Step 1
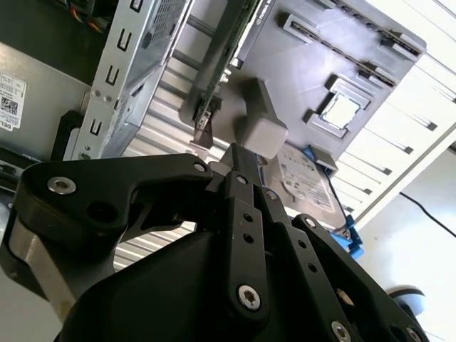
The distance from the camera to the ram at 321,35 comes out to 30 cm.
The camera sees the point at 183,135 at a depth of 37 cm.
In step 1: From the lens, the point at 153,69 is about 24 cm away.
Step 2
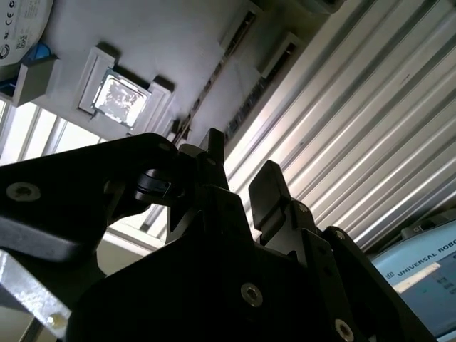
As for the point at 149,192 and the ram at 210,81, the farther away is the ram at 210,81.
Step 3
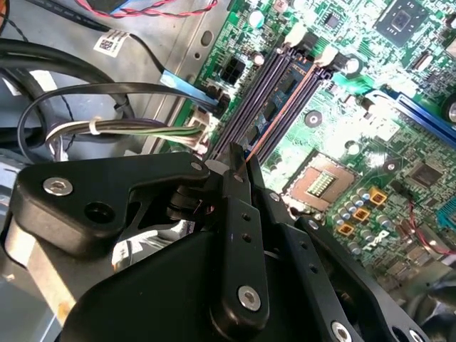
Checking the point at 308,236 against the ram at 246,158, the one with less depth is the point at 308,236.
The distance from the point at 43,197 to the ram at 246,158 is 10 cm.
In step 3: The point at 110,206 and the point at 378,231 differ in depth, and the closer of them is the point at 110,206.
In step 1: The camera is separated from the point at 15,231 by 7 cm.
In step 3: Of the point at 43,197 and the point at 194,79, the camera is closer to the point at 43,197.
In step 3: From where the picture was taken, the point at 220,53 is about 17 cm away.
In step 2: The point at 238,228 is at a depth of 8 cm.
